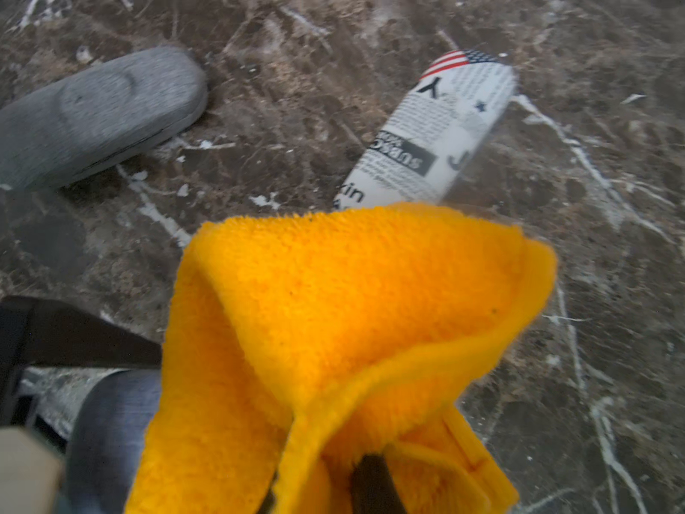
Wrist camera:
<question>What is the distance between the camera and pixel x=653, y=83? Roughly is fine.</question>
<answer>That's 231mm.</answer>
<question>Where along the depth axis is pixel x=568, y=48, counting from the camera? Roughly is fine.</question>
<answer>I'd estimate 235mm.</answer>
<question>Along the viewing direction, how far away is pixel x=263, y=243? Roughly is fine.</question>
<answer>That's 84mm.</answer>
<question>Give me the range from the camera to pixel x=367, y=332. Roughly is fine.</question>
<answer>Estimated at 76mm.</answer>
